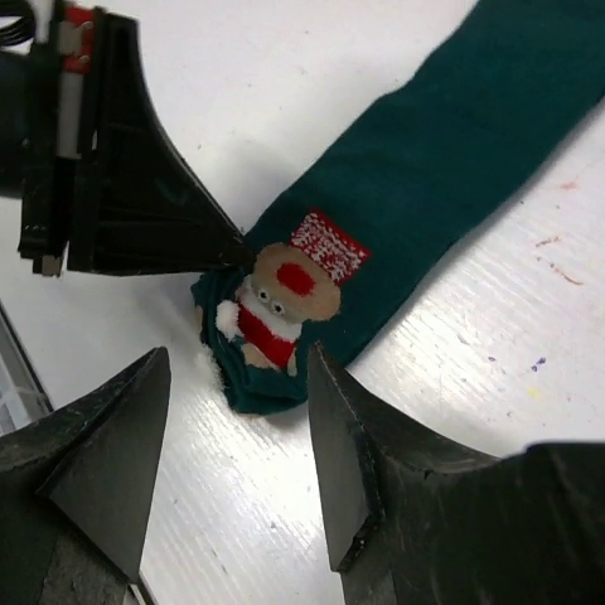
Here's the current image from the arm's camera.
Question: How far must I push the gripper forward so the fingertips line up with the sock near (443,148)? Tell me briefly.
Answer: Roughly 117 mm.

Question: Sideways, where's the sock near (443,148) compared to the fingertips? Tell me briefly.
Answer: For the sock near (443,148): 91 mm right.

